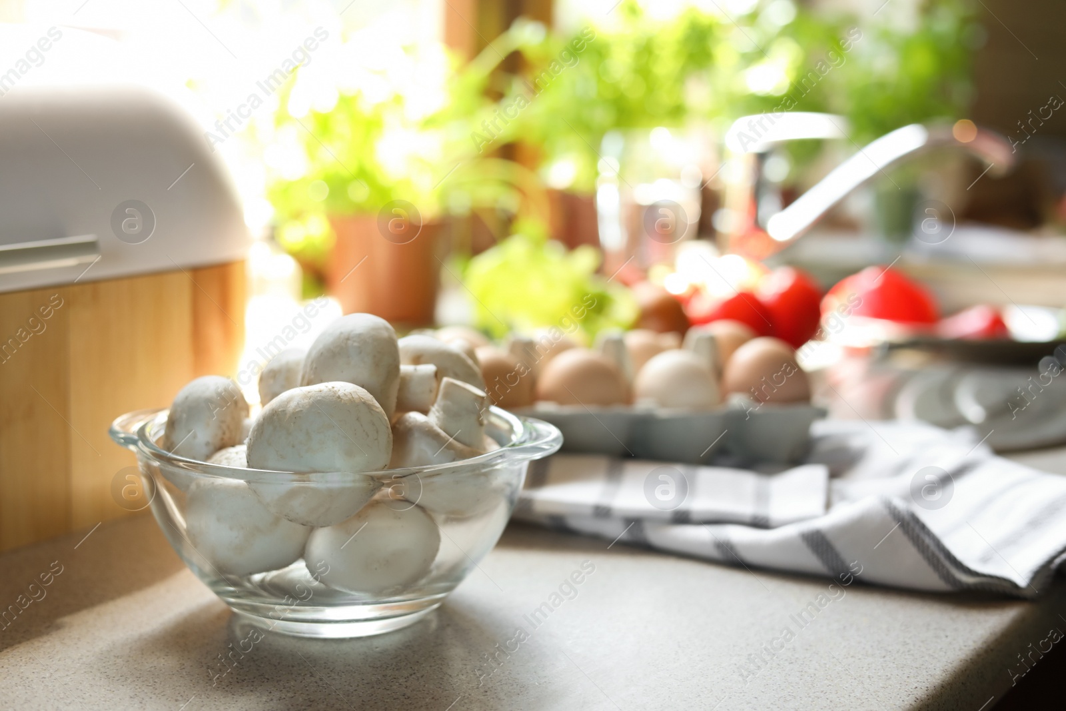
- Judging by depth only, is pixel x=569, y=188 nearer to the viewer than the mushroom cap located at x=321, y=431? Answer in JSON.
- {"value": false}
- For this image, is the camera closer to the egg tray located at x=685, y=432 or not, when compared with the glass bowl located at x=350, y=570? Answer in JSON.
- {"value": false}
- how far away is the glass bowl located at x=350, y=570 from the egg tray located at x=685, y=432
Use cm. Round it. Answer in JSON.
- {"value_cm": 25}
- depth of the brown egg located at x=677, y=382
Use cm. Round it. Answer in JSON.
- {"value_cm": 79}
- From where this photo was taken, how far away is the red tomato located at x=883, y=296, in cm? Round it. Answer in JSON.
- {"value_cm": 117}
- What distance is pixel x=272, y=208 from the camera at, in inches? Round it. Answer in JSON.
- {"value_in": 43}
